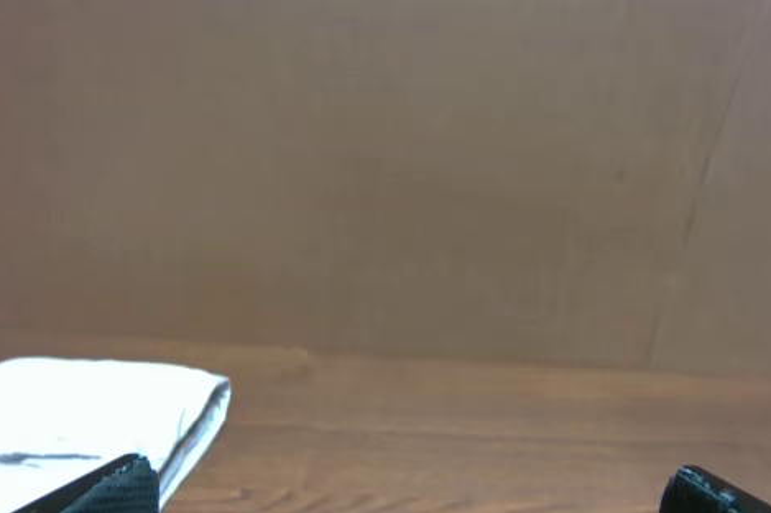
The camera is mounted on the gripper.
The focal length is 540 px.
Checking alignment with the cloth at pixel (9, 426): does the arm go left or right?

left

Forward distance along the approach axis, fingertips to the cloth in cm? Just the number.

24.4

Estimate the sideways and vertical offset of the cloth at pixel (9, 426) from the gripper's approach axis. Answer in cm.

left: 30.7 / down: 19.1

